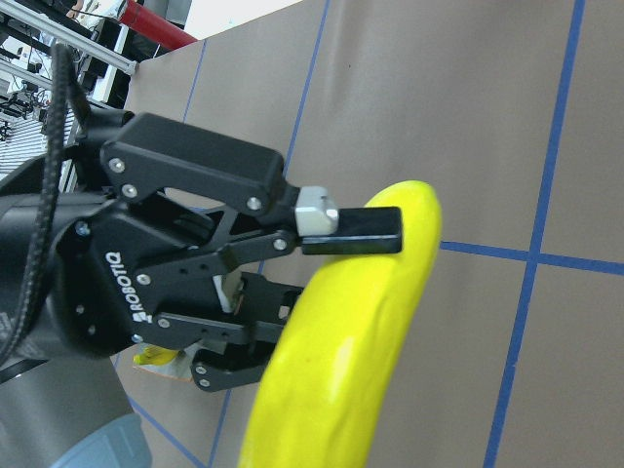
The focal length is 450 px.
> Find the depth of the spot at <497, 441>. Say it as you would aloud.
sixteen inches
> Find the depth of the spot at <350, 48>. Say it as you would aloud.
twenty-seven inches
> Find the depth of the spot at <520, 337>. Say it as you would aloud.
seventeen inches
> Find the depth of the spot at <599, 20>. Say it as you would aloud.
seventeen inches
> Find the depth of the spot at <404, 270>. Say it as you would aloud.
six inches
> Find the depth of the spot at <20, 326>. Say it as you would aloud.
six inches
